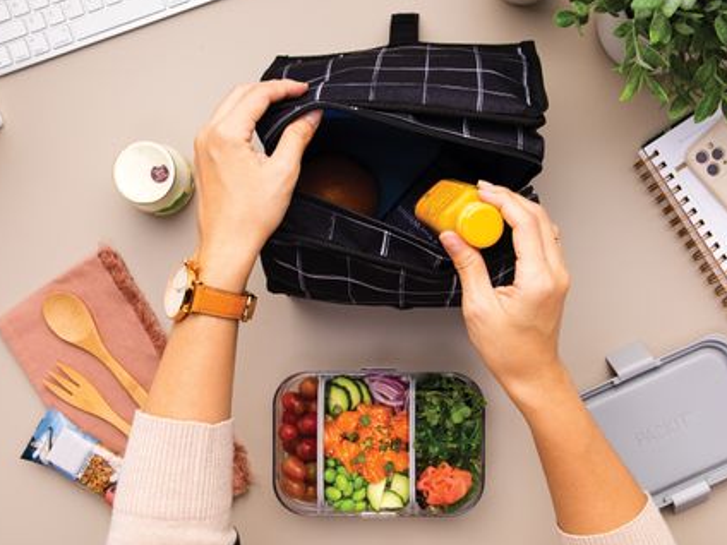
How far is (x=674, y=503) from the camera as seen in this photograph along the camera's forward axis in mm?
855

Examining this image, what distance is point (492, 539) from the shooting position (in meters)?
0.89

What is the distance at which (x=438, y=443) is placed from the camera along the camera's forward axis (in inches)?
33.6

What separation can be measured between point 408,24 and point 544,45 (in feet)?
0.57

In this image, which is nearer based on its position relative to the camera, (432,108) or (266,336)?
(432,108)

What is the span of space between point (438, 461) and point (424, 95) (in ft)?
1.38

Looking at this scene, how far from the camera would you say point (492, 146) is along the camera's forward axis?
0.71 metres

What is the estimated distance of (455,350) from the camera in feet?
2.97

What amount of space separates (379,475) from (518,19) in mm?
584

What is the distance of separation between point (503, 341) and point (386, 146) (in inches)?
10.6

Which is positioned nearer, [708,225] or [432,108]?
[432,108]

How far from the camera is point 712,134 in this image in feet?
2.81

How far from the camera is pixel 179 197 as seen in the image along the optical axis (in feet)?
2.95

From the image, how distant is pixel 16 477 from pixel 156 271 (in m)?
0.31

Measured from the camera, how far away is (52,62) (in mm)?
935

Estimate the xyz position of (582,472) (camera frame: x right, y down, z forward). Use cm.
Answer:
(20, 19, 68)

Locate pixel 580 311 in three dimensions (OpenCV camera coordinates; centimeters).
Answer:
(27, 5, 89)

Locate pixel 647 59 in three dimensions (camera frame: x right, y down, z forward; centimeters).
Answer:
(28, -21, 70)

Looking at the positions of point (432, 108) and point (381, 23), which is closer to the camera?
point (432, 108)

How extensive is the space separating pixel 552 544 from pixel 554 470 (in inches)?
9.9

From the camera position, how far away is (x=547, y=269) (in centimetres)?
66
